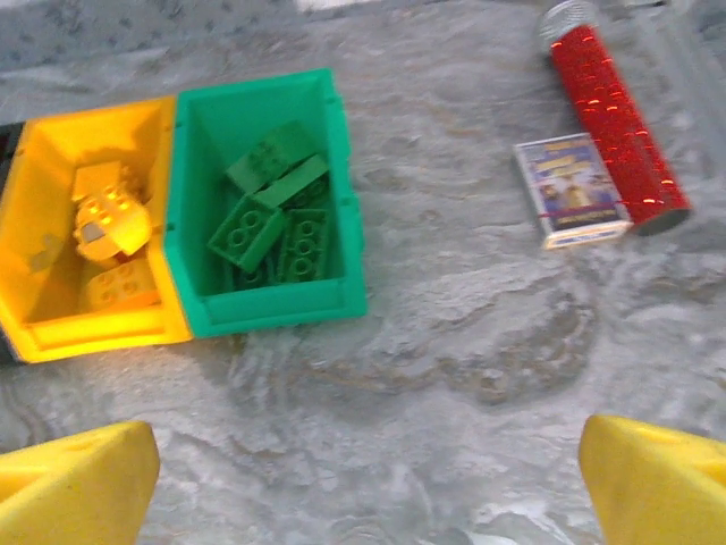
1. For this image, determine the depth of the point at 237,268. Measure in inches. Roughly is fine.
13 inches
2. Which one is more in the foreground, the point at 369,228 or the point at 584,348?
The point at 584,348
3. Let me know the depth of the green bin at 278,307. Measure in inches. Roughly is fine.
12 inches
4. Give me the range from the camera to the point at 352,267. Measure in inches. Roughly is fine.
11 inches
5. Where along the depth axis is the point at 684,357, counting from the camera? Measure in inches. Roughly is fine.
11 inches
6. Please report the distance between the lens and the point at 16,332. Measure in inches. Roughly is fine.
12 inches
